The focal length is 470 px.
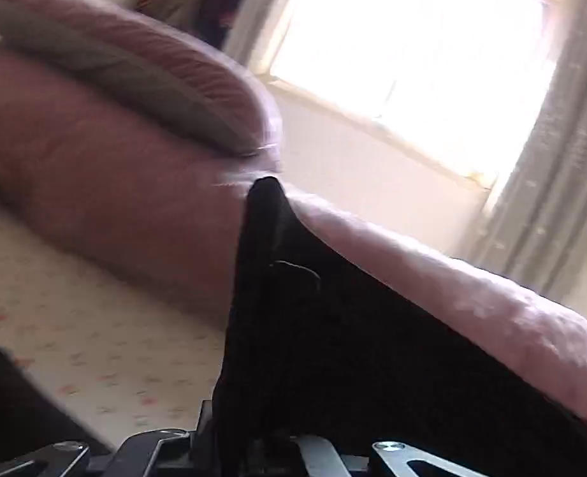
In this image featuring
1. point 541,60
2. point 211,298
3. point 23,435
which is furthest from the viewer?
point 541,60

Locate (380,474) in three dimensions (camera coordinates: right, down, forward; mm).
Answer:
(18, 43, 81)

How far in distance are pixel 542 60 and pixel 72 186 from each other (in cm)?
242.5

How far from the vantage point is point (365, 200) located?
8.284ft

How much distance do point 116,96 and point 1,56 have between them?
0.22 m

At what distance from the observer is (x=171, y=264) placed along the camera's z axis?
1.806 feet

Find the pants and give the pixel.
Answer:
[341, 350]

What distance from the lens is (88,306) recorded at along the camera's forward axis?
0.42m

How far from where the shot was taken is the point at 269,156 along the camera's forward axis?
62.6 cm

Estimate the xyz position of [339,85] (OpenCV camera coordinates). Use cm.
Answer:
(26.0, -82.3, 246.4)

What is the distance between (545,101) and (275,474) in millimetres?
2602

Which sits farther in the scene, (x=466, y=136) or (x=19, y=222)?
(x=466, y=136)

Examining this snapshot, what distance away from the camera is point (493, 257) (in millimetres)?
2366

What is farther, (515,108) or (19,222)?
(515,108)

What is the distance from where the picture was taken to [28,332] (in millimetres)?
339

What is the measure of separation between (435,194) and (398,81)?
0.63 m

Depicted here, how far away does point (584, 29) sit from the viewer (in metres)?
2.05

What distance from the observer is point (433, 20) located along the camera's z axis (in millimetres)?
2320
